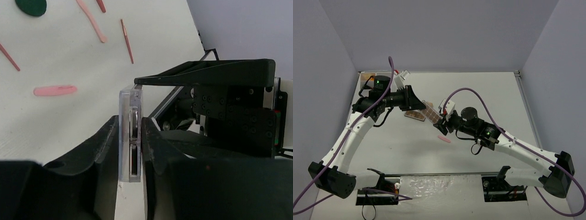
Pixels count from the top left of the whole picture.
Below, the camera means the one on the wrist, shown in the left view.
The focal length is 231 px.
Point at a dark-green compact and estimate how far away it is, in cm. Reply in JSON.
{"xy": [31, 1], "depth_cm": 38.0}
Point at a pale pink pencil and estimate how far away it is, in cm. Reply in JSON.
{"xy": [92, 20], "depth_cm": 46.9}
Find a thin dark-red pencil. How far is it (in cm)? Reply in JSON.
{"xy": [126, 40], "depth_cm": 53.5}
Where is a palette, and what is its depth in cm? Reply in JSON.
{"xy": [132, 137], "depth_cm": 12.9}
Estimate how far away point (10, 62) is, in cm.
36.2
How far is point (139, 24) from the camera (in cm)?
57.0
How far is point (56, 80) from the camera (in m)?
0.414
